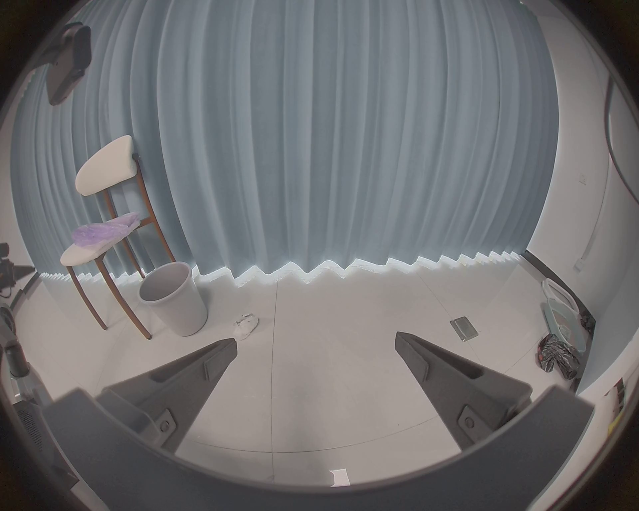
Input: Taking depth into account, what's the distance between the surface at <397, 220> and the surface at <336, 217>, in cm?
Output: 30.6
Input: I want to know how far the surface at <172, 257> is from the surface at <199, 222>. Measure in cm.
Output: 28.3
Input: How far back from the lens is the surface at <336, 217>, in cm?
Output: 78.7
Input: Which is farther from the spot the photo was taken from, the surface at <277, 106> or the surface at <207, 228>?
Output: surface at <207, 228>
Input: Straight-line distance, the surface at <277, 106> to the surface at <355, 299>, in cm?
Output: 84.6
